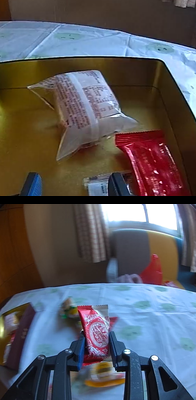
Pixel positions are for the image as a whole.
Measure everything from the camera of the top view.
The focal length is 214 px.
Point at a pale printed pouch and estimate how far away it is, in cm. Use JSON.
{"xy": [82, 107], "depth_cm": 22.1}
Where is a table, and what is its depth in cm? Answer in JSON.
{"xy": [16, 41], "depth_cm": 46.7}
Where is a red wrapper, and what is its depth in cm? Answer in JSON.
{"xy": [155, 177], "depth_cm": 19.8}
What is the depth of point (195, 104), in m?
0.297
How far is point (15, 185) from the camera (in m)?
0.223
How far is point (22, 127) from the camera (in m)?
0.283
